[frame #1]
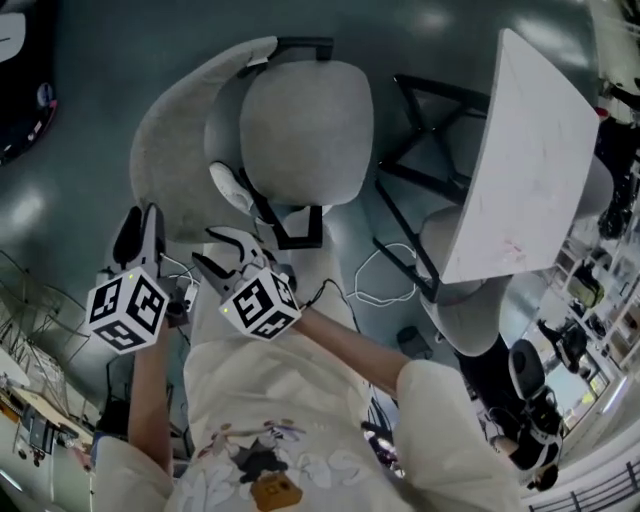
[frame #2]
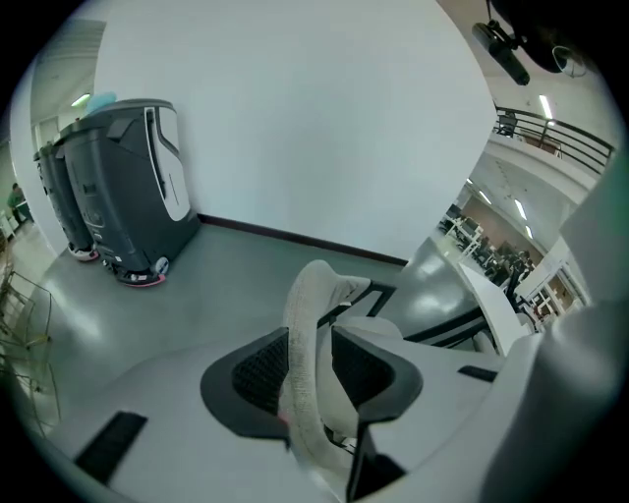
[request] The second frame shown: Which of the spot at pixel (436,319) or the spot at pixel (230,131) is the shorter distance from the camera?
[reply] the spot at pixel (230,131)
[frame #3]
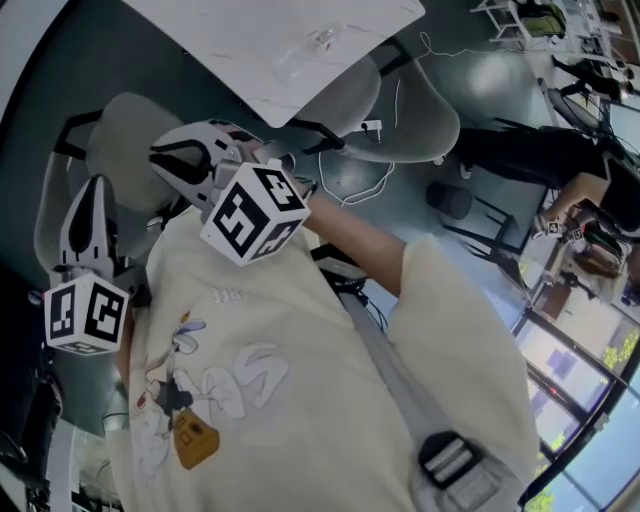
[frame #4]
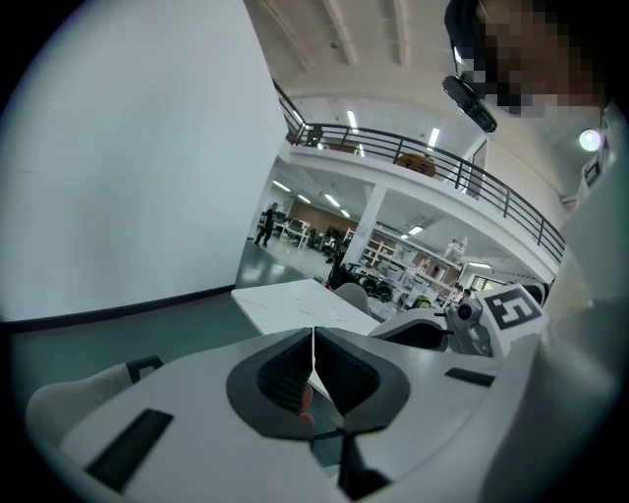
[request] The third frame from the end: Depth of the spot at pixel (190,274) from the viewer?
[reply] 96 centimetres
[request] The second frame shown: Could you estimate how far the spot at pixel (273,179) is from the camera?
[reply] 109 centimetres
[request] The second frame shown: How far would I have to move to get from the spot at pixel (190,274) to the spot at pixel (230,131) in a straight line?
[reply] 111 centimetres
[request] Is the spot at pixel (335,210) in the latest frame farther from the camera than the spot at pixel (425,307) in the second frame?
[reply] yes
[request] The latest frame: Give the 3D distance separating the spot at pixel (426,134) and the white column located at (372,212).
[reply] 240 centimetres
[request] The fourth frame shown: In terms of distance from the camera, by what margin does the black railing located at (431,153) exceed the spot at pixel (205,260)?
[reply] 126 centimetres
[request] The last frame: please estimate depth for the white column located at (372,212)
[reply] 285 centimetres
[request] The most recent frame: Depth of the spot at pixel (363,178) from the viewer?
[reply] 311 centimetres
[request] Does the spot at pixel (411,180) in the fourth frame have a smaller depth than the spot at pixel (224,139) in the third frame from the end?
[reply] no
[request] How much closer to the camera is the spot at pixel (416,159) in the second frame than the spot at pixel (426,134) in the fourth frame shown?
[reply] 140 centimetres
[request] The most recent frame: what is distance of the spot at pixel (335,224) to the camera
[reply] 497 centimetres
